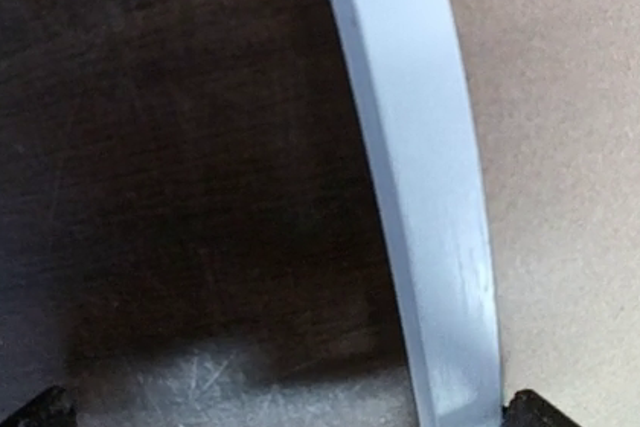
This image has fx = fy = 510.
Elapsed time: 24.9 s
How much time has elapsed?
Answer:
The elapsed time is 24.9 s.
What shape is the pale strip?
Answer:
It is a long, slightly curved band.
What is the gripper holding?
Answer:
Nothing that can be seen
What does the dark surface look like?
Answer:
It is a dark brown, wood-like surface with light scratches.
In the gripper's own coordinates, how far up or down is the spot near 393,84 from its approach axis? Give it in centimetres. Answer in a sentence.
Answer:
In the wrist camera image, the vertical offset of the spot near 393,84 from the gripper's pointing line is 6.2 cm up.
